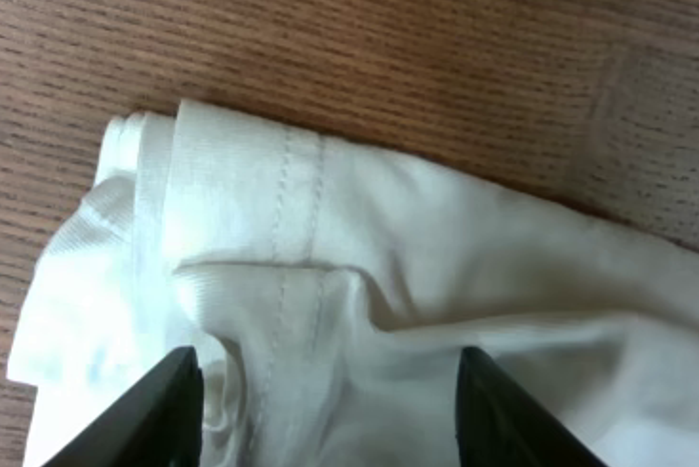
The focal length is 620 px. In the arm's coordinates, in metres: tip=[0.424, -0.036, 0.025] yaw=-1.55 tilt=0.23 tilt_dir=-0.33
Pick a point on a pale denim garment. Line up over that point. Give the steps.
Pale denim garment: at (277, 244)
Spot straight below the gripper: (320, 315)
Gap right in the image ≈ -0.008 m
Gap up in the image ≈ 0.013 m
Image right, in the arm's axes = (cos(yaw), sin(yaw)) = (cos(-1.55), sin(-1.55)) = (0.021, -1.000)
Image up, in the arm's axes = (-sin(yaw), cos(yaw)) = (1.000, 0.021)
Move = gap right · image right + gap up · image up = -0.008 · (0.021, -1.000) + 0.013 · (1.000, 0.021) = (0.013, 0.008) m
Goal = tip + move = (0.424, -0.036) + (0.013, 0.008) = (0.437, -0.028) m
Length of the move = √(0.013² + 0.008²) = 0.015 m
Lined up to begin with (within 0.02 m)? 0.015 < 0.02, so yes
